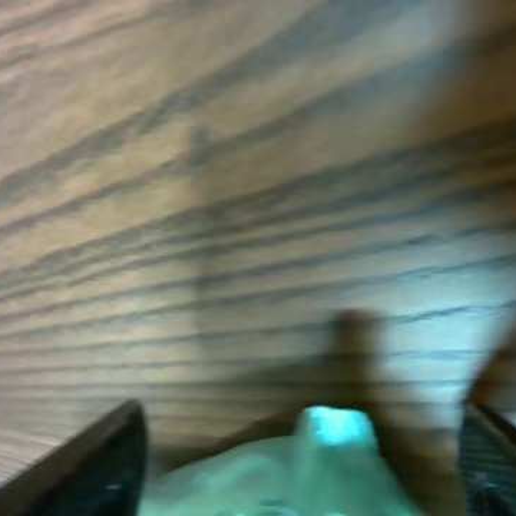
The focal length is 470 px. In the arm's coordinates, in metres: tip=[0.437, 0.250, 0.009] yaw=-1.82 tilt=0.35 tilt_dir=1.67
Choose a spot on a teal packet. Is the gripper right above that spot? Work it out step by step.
Teal packet: at (308, 459)
Where the gripper would land: (322, 374)
Error right in the picture ≈ 0.000 m
Error up in the picture ≈ -0.021 m
Picture right, in the arm's axes = (cos(yaw), sin(yaw)) = (cos(-1.82), sin(-1.82)) = (-0.247, -0.969)
Picture up, in the arm's axes = (-sin(yaw), cos(yaw)) = (0.969, -0.247)
Move = error right * picture right + error up * picture up = 0.000 * (-0.247, -0.969) + (-0.021) * (0.969, -0.247) = (-0.020, 0.005) m
Goal = tip + move = (0.437, 0.250) + (-0.020, 0.005) = (0.417, 0.255) m
Length of the move = sqrt((-0.020)^2 + 0.005^2) = 0.021 m
Lined up (within 0.02 m)? 0.021 >= 0.02, so no
